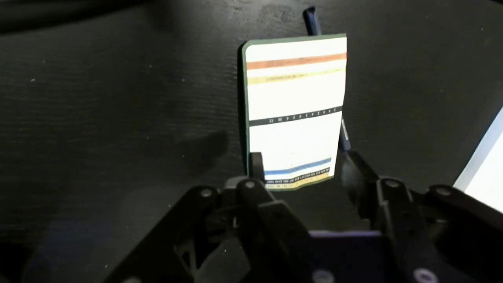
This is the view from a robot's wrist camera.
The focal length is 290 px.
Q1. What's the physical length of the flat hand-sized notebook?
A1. 6.2 inches

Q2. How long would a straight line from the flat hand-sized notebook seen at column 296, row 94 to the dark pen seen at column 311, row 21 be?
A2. 2.5 inches

